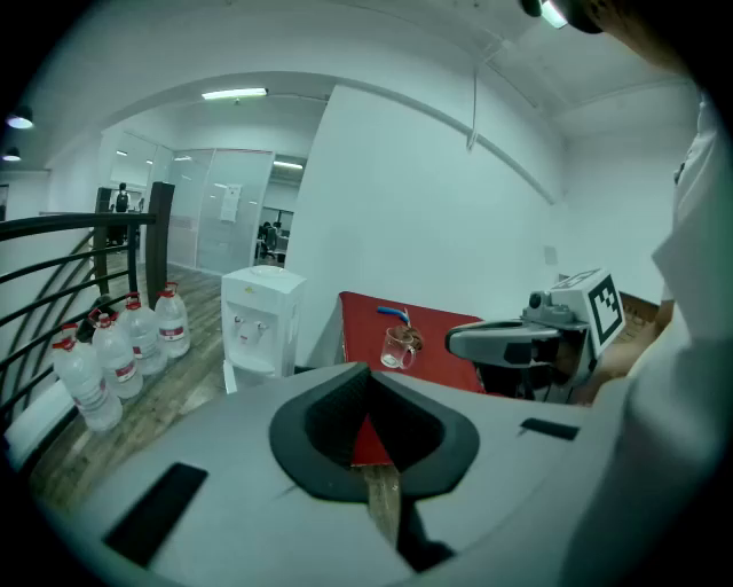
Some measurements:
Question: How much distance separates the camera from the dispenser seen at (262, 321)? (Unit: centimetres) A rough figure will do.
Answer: 64 cm

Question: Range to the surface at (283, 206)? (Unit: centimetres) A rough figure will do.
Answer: 461 cm

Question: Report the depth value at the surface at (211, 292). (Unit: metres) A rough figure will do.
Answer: 2.00 m

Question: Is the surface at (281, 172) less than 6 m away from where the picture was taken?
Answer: Yep

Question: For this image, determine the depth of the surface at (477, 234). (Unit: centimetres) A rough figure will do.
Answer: 114 cm

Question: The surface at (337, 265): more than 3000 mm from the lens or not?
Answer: Nope

